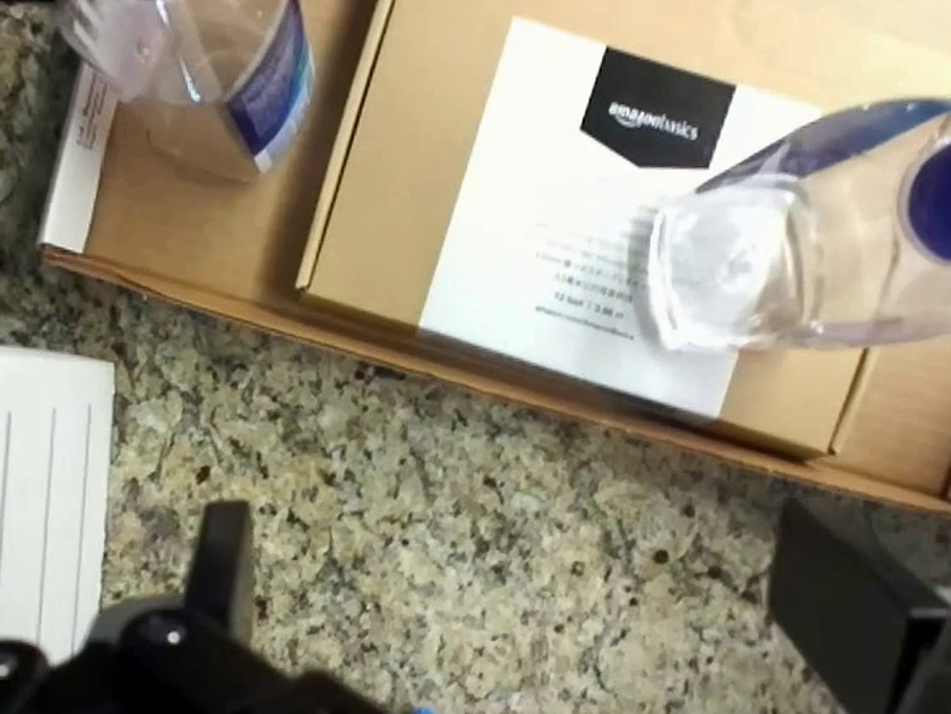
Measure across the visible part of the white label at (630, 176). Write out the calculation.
Physical span ≈ 12.8 cm
Endpoints: (568, 375), (665, 66)
Apparent span = √((665 − 568)² + (375 − 66)²) = 324 px
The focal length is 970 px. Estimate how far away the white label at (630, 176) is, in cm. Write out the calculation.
Distance = focal length × physical span ÷ apparent span = 970 × 12.8 ÷ 324 = 38.3 cm
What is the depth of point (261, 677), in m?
0.101
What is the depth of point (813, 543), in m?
0.147
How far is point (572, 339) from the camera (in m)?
0.392
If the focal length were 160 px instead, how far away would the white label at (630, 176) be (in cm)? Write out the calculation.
Distance = focal length × physical span ÷ apparent span = 160 × 12.8 ÷ 324 = 6.3 cm
